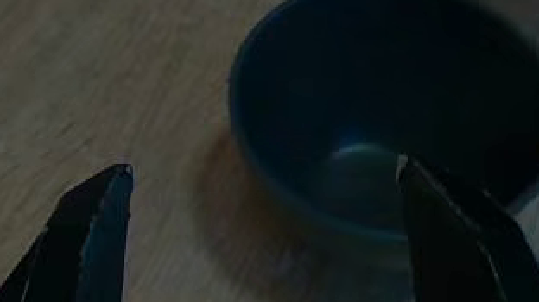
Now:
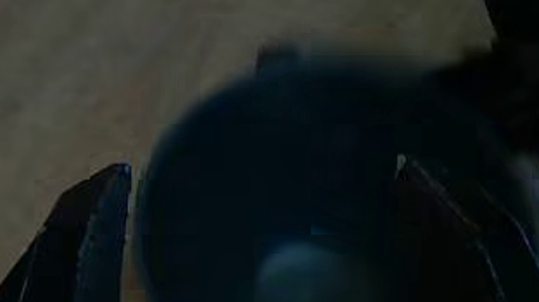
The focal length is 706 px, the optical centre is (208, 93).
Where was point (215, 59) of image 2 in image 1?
[179, 78]
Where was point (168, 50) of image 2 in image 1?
[134, 73]
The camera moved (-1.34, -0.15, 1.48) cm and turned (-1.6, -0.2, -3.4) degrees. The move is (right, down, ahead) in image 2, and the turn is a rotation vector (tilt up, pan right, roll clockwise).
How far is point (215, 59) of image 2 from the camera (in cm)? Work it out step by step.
Match in image 1: (179, 78)
Lens distortion: small
Without the rotation = (179, 78) rotated by (1.6, 0.2, 3.4) degrees = (183, 57)
Parallax in x = 183 − 215 = -32 px
Pixels from centre = 183 − 208 = -25 px
Depth = (focal length × move right − pixels from centre × move ahead) / parallax = (706 × (-1.34) − (-25) × 1.48) / (-32) = (-946.04 − (-37)) / (-32) = -909.04 / (-32) = 28.4 cm
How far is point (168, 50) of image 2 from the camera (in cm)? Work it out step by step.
Match in image 1: (134, 73)
Lens distortion: small
Without the rotation = (134, 73) rotated by (1.6, 0.2, 3.4) degrees = (138, 49)
Parallax in x = 138 − 168 = -30 px
Pixels from centre = 138 − 208 = -70 px
Depth = (focal length × move right − pixels from centre × move ahead) / parallax = (706 × (-1.34) − (-70) × 1.48) / (-30) = (-946.04 − (-103.6)) / (-30) = -842.44 / (-30) = 28.1 cm
